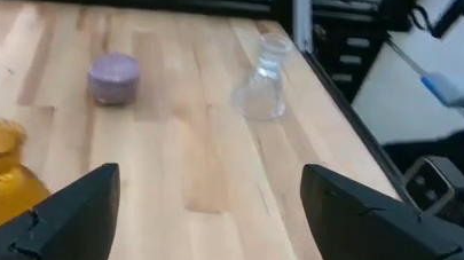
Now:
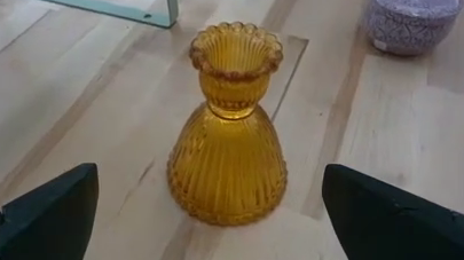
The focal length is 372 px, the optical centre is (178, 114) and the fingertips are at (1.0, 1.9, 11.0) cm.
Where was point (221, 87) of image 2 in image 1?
out of view
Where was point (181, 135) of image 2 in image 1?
out of view
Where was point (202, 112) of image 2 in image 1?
out of view
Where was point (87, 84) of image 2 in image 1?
out of view
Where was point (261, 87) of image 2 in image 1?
[18, 156]
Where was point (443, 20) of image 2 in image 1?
[133, 80]
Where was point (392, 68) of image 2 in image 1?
[112, 114]
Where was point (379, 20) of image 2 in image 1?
[96, 86]
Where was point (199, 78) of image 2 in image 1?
out of view
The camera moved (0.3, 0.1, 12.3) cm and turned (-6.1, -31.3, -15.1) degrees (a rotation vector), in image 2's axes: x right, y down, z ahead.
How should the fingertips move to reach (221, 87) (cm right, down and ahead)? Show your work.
In image 1: out of view, so can't triangulate
Estimated depth: about 14.9 cm
Right of the camera = (x - centre x) * depth / focal length = (221 - 178) * 14.9 / 372 = 1.7 cm
Down from the camera = (y - centre y) * depth / focal length = (87 - 114) * 14.9 / 372 = -1.1 cm
From the fingertips = (right, down, depth) - fingertips = (1.7, -1.1, 14.9) - (1.0, 1.9, 11.0) = (0.7, -3.0, 3.9) cm
Between the fingers? no
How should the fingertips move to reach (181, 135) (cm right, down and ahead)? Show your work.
In image 1: out of view, so can't triangulate
Estimated depth: about 19.9 cm
Right of the camera = (x - centre x) * depth / focal length = (181 - 178) * 19.9 / 372 = 0.2 cm
Down from the camera = (y - centre y) * depth / focal length = (135 - 114) * 19.9 / 372 = 1.1 cm
From the fingertips = (right, down, depth) - fingertips = (0.2, 1.1, 19.9) - (1.0, 1.9, 11.0) = (-0.8, -0.8, 8.9) cm
Between the fingers? no
